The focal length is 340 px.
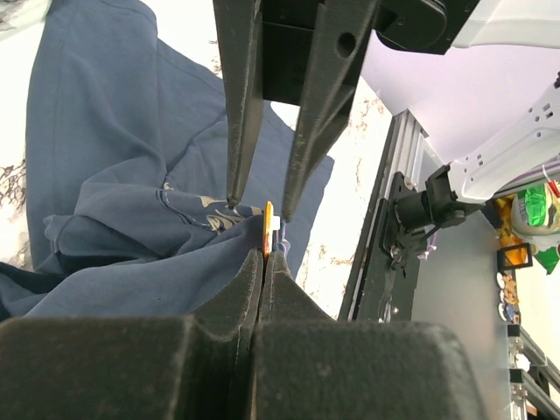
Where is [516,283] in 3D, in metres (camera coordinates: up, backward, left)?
(-0.189, -0.919, -0.635)

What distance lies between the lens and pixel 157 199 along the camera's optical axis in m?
0.250

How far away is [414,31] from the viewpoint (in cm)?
20.6

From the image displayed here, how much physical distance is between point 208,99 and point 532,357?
0.956 meters

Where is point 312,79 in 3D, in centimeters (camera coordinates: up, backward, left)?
(5.6, -14.3, -1.3)

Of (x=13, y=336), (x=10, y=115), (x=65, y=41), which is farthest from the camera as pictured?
(x=65, y=41)

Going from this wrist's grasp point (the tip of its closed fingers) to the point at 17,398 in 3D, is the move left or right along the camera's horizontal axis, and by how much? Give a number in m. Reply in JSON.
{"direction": "left", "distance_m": 0.017}

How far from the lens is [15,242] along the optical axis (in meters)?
0.262

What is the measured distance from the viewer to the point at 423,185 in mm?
764

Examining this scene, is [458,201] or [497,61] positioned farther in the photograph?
[497,61]

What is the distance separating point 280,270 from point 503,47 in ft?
2.469

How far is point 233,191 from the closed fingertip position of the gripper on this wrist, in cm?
3.5

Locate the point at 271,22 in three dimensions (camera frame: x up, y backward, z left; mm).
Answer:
(90, -160, 5)

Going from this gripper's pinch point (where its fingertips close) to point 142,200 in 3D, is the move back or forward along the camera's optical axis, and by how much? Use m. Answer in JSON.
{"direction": "forward", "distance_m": 0.102}

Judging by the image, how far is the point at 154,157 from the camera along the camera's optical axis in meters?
0.347

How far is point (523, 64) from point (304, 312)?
80.0cm

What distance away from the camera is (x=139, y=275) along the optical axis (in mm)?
168

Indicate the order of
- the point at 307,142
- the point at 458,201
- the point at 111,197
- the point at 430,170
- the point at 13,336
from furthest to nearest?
the point at 430,170, the point at 458,201, the point at 111,197, the point at 307,142, the point at 13,336

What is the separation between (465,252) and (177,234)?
0.758 meters

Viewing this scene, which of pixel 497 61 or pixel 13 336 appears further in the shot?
pixel 497 61

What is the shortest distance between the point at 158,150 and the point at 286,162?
19.1 cm

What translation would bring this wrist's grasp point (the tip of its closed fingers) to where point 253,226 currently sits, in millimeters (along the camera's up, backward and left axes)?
(13, -18, 8)

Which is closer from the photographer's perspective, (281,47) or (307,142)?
(307,142)

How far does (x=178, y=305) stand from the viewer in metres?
0.166

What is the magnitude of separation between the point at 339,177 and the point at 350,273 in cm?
15.9

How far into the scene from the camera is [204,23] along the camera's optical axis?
469mm

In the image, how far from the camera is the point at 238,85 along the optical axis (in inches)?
5.79
